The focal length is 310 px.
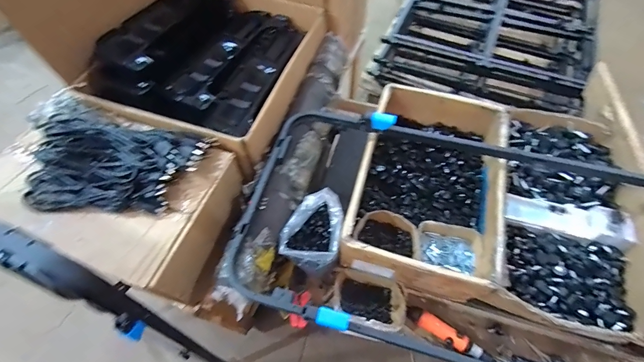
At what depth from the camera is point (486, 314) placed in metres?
0.793

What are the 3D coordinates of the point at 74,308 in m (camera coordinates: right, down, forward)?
(-1.218, 0.626, 1.532)

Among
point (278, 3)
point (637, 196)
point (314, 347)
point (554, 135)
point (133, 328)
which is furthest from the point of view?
point (314, 347)

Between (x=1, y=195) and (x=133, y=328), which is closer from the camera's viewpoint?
(x=133, y=328)

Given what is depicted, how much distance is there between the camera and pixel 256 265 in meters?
0.686

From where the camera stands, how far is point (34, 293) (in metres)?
1.774

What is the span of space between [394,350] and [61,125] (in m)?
1.382

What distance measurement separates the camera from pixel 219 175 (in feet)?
2.372

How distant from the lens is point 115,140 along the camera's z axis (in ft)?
2.242

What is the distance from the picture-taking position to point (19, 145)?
2.511ft

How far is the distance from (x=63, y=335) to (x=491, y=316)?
1.829 meters

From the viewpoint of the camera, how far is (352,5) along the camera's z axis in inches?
42.51

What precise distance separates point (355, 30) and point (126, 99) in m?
0.869

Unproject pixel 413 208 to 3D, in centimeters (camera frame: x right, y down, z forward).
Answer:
(26.7, 8.1, 91.2)

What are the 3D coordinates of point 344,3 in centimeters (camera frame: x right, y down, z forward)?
(7.4, -58.5, 102.9)

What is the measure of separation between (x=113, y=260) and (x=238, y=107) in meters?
0.487

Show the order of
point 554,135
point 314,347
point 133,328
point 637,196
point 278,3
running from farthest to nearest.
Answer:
point 314,347
point 278,3
point 554,135
point 637,196
point 133,328

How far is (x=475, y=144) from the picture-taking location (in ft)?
2.657

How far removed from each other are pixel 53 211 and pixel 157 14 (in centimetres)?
62.0

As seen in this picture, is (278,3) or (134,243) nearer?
(134,243)

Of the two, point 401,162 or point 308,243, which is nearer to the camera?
point 308,243

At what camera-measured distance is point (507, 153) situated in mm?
800

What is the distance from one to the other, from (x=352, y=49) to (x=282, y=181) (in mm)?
803
